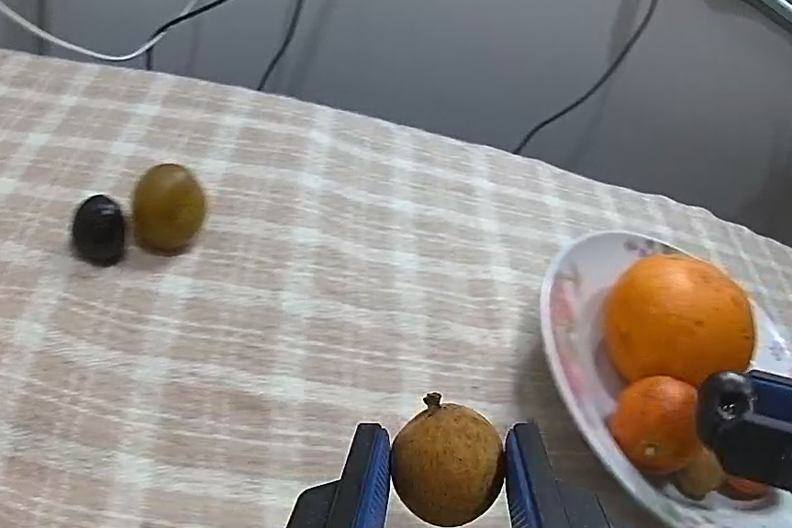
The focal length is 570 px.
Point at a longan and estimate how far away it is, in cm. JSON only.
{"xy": [447, 464], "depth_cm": 11.7}
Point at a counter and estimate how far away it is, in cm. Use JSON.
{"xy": [239, 329], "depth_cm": 20.3}
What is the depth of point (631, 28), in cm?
46.8
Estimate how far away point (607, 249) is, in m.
0.280
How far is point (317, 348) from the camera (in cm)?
21.1
